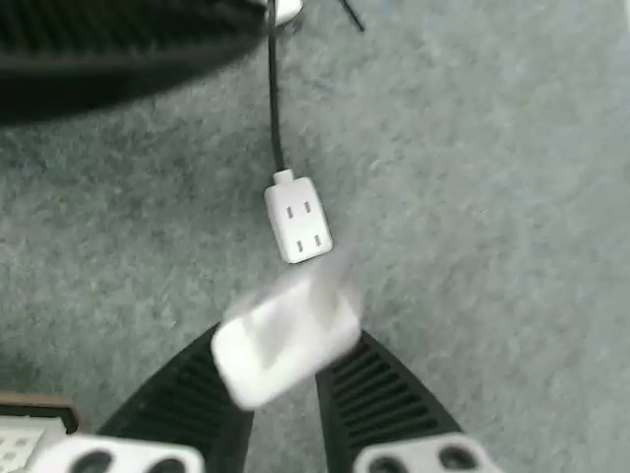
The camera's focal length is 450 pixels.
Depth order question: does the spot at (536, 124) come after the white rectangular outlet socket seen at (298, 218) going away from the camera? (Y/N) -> Y
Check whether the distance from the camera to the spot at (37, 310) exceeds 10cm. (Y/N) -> Y
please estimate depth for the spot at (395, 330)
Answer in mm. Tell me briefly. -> The distance between the lens and the spot at (395, 330) is 323mm.
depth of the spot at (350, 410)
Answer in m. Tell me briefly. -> The spot at (350, 410) lies at roughly 0.093m from the camera.
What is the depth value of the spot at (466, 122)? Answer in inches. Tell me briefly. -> The spot at (466, 122) has a depth from the camera of 13.1in.
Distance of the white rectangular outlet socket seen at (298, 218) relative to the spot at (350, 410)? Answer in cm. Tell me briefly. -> The spot at (350, 410) and the white rectangular outlet socket seen at (298, 218) are 19.9cm apart.
